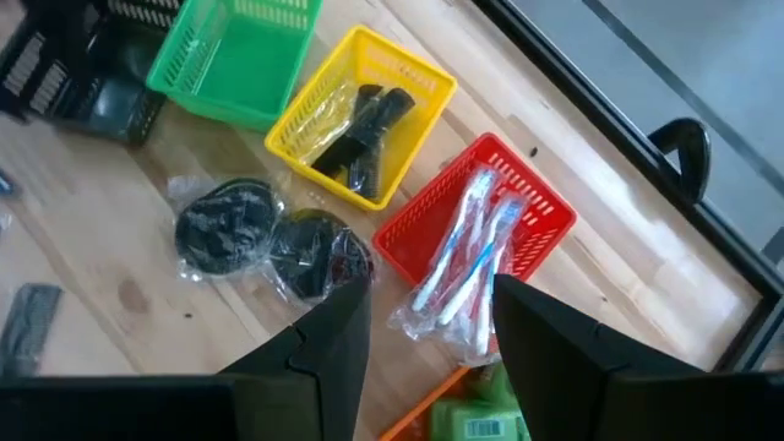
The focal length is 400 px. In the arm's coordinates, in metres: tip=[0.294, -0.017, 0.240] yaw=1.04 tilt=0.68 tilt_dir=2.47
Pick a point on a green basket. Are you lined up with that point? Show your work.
Green basket: pixel (234, 55)
Where the gripper would land if it went straight down: (385, 325)
Gap right in the picture ≈ -0.153 m
Gap up in the picture ≈ 0.269 m
Picture right, in the arm's axes = (cos(yaw), sin(yaw)) = (cos(1.04), sin(1.04)) = (0.506, 0.862)
Picture up, in the arm's axes = (-sin(yaw), cos(yaw)) = (-0.862, 0.506)
Move = gap right × picture right + gap up × picture up = -0.153 × (0.506, 0.862) + 0.269 × (-0.862, 0.506) = (-0.309, 0.004) m
New position = tip + move = (0.294, -0.017) + (-0.309, 0.004) = (-0.015, -0.013) m
Length of the move = √((-0.309)² + 0.004²) = 0.309 m
Lined up (within 0.02 m)? 0.309 ≥ 0.02, so no
